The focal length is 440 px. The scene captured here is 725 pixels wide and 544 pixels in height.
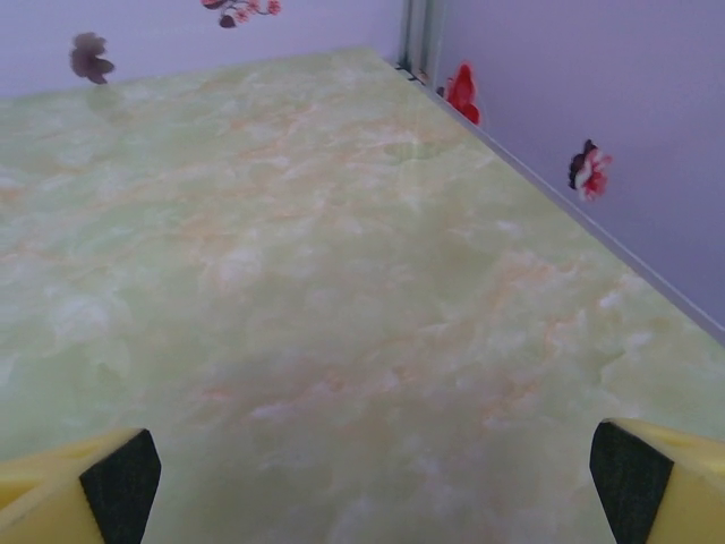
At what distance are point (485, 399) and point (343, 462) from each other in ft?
0.214

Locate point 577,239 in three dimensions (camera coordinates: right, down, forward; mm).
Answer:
(125, -20, 260)

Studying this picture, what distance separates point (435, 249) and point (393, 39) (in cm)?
33.0

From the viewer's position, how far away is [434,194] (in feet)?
0.945

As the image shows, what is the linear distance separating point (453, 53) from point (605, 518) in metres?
0.428

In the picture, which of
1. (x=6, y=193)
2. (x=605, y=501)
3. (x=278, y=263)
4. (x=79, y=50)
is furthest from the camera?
(x=79, y=50)

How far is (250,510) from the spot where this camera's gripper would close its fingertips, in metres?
0.089

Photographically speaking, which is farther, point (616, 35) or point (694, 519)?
point (616, 35)

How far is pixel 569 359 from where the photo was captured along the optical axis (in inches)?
7.94

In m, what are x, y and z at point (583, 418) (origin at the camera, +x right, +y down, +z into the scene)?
(0.091, 0.061, 0.182)

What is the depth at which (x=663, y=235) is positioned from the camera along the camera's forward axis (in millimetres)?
297

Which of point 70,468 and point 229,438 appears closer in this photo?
point 70,468

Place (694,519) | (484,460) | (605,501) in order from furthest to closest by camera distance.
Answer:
(484,460), (605,501), (694,519)

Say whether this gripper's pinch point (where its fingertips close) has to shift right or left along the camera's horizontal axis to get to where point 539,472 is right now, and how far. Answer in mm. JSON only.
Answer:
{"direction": "right", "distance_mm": 65}

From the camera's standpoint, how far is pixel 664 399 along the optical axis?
7.42 inches

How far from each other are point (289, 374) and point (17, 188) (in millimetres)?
234

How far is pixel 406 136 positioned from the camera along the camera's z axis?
0.339m

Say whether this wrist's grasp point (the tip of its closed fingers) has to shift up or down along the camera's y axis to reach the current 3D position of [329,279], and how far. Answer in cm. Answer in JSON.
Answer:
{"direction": "up", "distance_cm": 3.3}

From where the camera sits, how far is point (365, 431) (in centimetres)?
17.6

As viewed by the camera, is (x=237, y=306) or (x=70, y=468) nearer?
(x=70, y=468)

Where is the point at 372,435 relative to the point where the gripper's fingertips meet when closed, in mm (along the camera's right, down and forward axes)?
(1, 28, 82)

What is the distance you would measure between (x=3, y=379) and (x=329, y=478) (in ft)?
0.485

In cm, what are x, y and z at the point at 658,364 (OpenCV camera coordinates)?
(13.5, 4.2, 20.1)

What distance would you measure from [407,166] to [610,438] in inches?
9.78

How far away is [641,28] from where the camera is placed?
0.894ft

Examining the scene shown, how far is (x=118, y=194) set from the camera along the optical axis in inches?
11.03

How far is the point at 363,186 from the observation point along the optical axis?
0.959 ft
